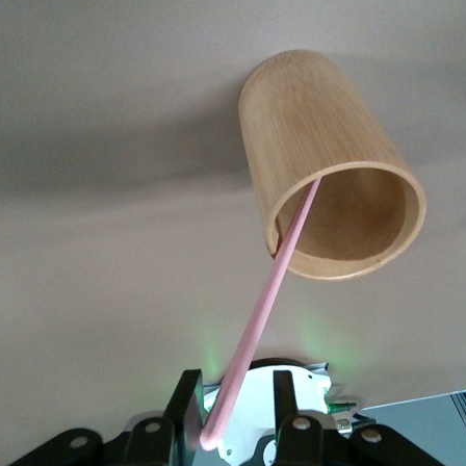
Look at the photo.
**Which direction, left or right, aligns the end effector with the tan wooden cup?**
right

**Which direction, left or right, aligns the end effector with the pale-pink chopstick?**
right

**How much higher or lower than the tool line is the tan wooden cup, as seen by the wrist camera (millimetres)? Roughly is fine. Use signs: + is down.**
-100

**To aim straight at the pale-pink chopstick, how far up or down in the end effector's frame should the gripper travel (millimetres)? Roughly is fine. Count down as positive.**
-31

